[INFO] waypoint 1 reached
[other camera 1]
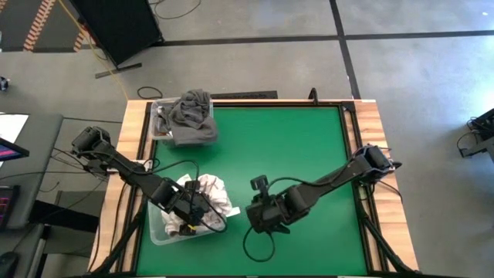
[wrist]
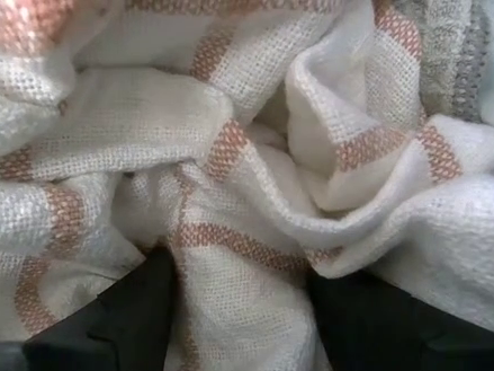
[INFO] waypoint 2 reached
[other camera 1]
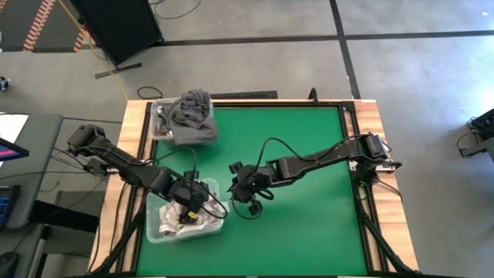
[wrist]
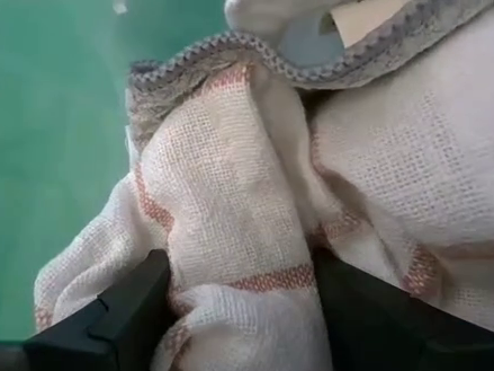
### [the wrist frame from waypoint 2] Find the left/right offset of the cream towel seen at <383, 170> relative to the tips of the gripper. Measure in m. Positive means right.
+0.032

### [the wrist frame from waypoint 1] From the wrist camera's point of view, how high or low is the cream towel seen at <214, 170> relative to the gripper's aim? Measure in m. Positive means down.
-0.035

